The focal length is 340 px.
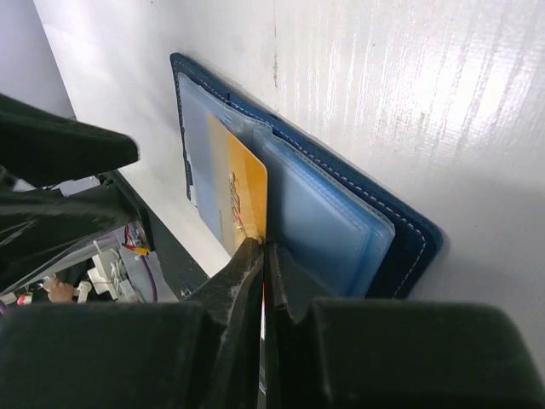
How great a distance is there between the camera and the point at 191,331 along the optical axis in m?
0.031

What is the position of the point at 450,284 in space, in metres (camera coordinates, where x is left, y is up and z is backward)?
(-0.052, -0.024, -0.095)

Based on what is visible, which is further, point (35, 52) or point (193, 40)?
point (35, 52)

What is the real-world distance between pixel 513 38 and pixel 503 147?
2.2 cm

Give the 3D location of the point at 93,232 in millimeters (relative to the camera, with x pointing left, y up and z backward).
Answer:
(90, -15, -169)

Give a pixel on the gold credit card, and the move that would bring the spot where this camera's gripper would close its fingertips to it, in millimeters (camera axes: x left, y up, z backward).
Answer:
(243, 191), offset (10, 23, 0)

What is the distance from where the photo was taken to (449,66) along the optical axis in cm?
7.5

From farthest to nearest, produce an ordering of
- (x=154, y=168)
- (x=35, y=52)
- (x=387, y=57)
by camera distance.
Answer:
(x=35, y=52)
(x=154, y=168)
(x=387, y=57)

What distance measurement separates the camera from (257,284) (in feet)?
0.307

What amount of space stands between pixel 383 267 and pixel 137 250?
45.7 cm

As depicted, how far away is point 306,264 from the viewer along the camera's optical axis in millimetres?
133

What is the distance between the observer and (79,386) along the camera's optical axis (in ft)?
0.091

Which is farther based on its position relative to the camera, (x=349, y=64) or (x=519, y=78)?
(x=349, y=64)

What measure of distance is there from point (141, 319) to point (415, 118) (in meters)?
0.081

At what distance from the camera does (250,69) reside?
0.439ft

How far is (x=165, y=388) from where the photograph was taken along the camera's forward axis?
0.028 meters

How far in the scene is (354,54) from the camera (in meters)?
0.093

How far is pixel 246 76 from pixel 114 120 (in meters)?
0.278
